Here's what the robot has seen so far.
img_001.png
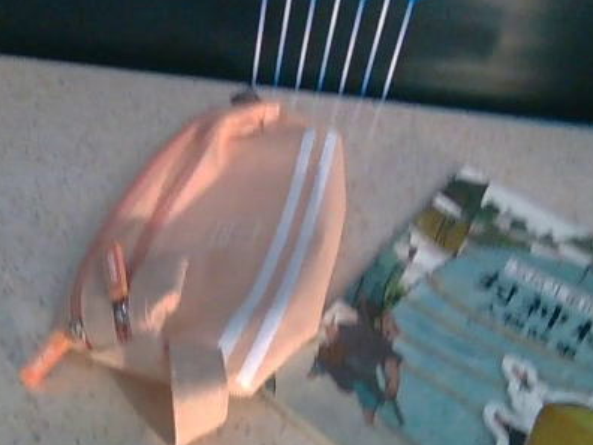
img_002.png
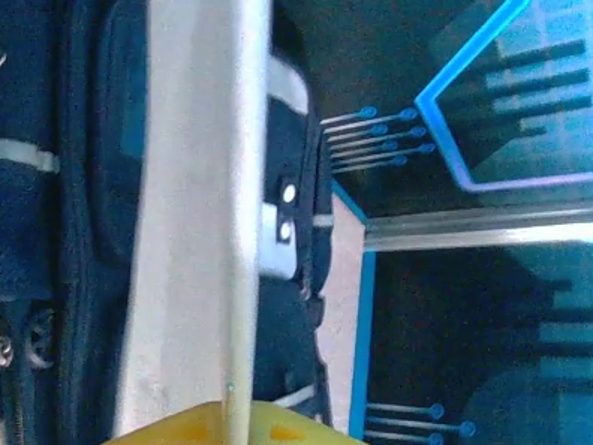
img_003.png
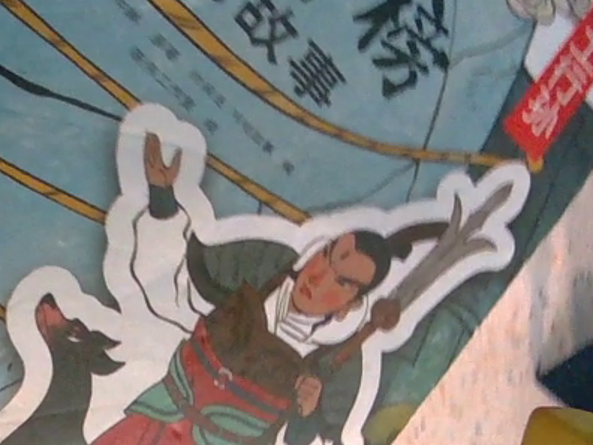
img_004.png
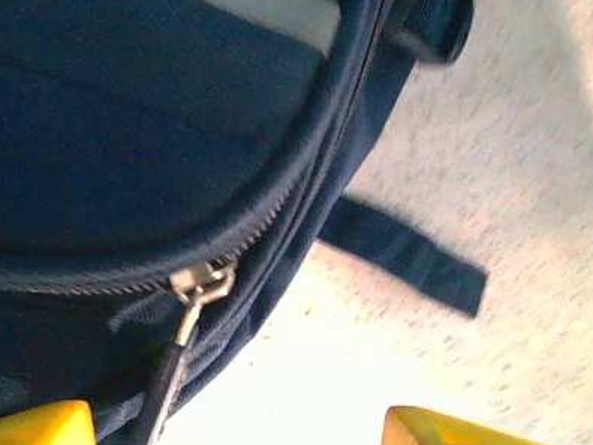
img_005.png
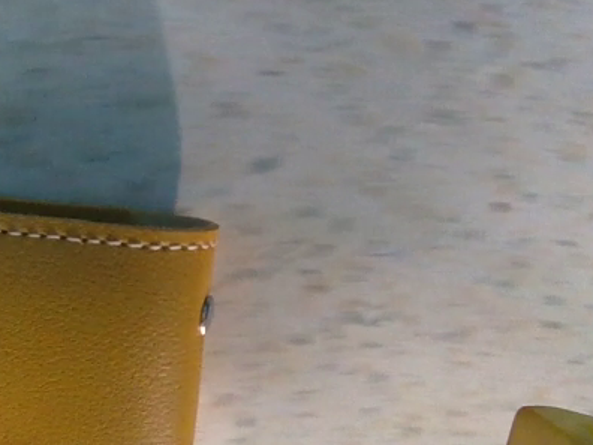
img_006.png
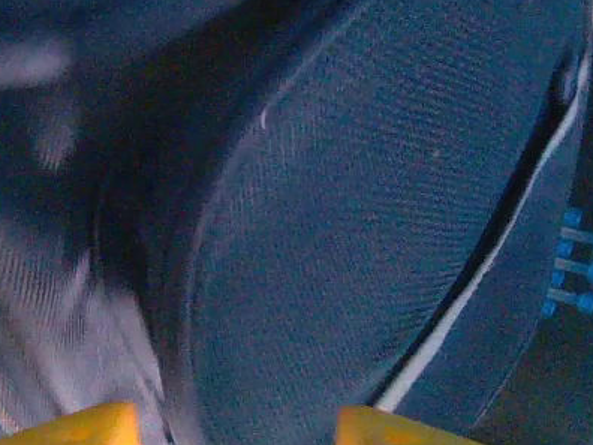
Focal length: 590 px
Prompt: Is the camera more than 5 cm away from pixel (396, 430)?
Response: Yes.

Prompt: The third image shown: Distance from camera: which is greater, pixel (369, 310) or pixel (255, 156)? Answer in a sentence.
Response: Pixel (369, 310), it's more distant.

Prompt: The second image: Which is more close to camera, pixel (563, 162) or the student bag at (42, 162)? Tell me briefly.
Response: The student bag at (42, 162), it seems.

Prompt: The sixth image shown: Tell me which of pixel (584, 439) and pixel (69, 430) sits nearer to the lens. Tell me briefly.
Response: pixel (69, 430)

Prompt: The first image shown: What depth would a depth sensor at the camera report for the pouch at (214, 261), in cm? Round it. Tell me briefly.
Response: Estimated at 29 cm.

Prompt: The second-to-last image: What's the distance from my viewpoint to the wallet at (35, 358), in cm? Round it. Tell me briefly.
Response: Somewhere near 9 cm.

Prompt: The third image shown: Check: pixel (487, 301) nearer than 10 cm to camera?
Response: No.

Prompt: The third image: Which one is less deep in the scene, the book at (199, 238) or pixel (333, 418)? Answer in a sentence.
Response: The book at (199, 238) is the nearer one.

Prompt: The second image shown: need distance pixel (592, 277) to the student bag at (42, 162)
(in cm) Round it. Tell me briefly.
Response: 70 cm or so.

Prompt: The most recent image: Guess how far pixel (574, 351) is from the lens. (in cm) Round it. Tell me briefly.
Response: 72 cm, roughly.

